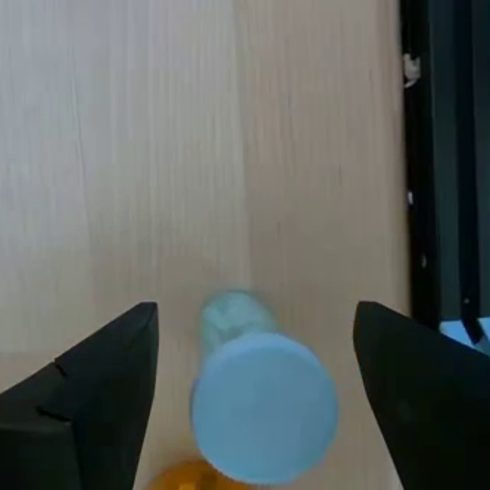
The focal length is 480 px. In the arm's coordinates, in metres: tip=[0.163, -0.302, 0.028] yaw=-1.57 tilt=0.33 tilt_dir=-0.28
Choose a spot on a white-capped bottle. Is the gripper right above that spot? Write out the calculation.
White-capped bottle: at (258, 395)
Where the gripper would land: (253, 327)
Gap right in the picture: about -0.004 m
Gap up in the picture: about -0.006 m
Picture right, in the arm's axes = (cos(yaw), sin(yaw)) = (cos(-1.57), sin(-1.57)) = (0.001, -1.000)
Picture up, in the arm's axes = (-sin(yaw), cos(yaw)) = (1.000, 0.001)
Move = gap right * picture right + gap up * picture up = -0.004 * (0.001, -1.000) + (-0.006) * (1.000, 0.001) = (-0.006, 0.004) m
New position = tip + move = (0.163, -0.302) + (-0.006, 0.004) = (0.157, -0.298) m
Distance to move = sqrt((-0.006)^2 + 0.004^2) = 0.007 m
Lined up (within 0.02 m)? 0.007 < 0.02, so yes
